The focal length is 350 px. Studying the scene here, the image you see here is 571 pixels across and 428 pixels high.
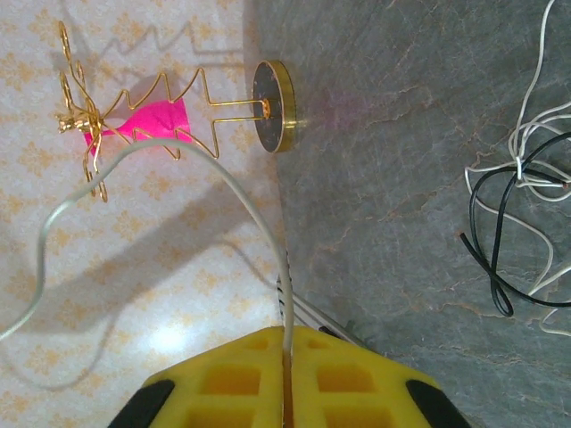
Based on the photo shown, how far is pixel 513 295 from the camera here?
25.8 cm

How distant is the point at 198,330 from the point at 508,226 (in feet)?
2.115

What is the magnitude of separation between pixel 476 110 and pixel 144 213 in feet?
1.944

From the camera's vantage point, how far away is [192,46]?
672mm

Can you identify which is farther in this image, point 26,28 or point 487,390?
point 26,28

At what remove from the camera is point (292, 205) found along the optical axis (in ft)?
2.065

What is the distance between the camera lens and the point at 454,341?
0.320m

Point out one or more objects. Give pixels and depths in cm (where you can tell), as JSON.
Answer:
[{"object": "white cable", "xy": [280, 255]}, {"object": "knot", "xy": [519, 176], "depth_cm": 21.9}]

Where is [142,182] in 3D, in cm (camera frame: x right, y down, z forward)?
(-28.0, -5.5, 66.3)

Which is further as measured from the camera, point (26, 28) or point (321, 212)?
point (26, 28)

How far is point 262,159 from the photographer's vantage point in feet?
2.463

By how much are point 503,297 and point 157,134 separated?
550 millimetres

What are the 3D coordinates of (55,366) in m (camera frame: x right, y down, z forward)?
(-0.431, 0.286, 0.637)

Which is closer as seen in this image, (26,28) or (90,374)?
(26,28)

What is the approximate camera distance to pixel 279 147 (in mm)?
587

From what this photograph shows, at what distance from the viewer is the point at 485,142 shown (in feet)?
0.841

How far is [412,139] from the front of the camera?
1.069 ft

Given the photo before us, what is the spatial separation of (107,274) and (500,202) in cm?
65.5
